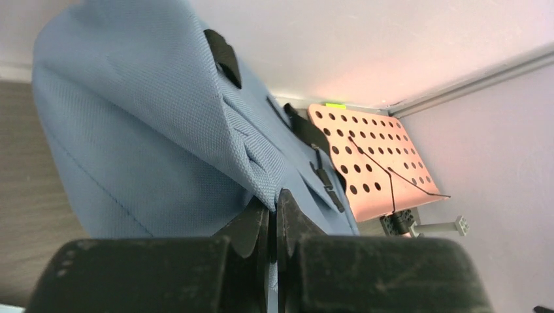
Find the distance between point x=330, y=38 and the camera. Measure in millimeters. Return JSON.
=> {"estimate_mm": 392}
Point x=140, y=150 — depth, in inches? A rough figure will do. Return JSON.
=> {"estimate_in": 5}
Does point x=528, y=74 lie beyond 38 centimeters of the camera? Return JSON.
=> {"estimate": true}
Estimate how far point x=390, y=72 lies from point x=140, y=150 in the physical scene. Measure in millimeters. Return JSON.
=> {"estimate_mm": 539}
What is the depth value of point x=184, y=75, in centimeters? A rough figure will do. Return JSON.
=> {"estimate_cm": 12}
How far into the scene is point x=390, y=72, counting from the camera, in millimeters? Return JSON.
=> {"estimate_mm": 556}
